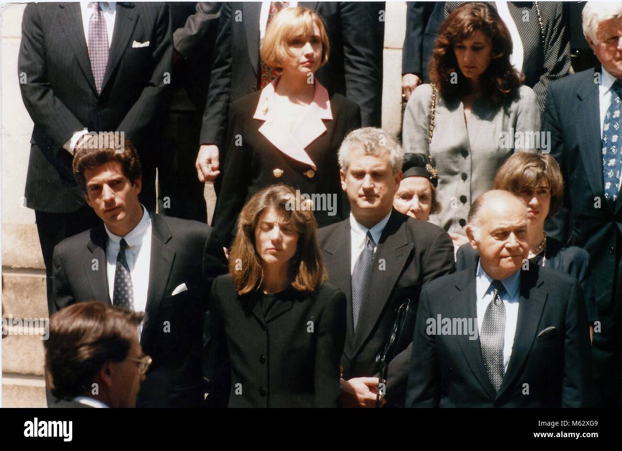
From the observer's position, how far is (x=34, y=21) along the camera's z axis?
550 cm

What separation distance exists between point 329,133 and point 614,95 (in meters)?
1.43

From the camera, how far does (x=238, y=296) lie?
4.84 metres

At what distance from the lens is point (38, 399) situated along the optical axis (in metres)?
6.06

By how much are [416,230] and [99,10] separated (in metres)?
2.02

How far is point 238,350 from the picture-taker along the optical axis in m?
4.81

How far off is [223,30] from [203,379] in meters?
1.83

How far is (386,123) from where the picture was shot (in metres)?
6.09

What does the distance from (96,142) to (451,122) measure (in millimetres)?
1773

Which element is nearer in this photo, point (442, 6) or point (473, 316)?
point (473, 316)

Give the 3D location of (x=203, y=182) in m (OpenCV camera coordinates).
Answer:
(-0.57, -0.23, 5.58)

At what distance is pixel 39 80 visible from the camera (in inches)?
216

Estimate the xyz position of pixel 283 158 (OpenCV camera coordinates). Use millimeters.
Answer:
(-139, -333, 5273)

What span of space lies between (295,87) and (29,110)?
1.39 meters

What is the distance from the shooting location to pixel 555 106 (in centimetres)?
534

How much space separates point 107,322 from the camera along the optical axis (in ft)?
13.6

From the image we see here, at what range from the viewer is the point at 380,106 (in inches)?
222

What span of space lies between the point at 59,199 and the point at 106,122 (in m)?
0.48

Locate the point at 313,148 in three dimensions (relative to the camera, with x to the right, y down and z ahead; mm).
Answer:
(11, -383, 5281)

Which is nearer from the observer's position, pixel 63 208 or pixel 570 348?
pixel 570 348
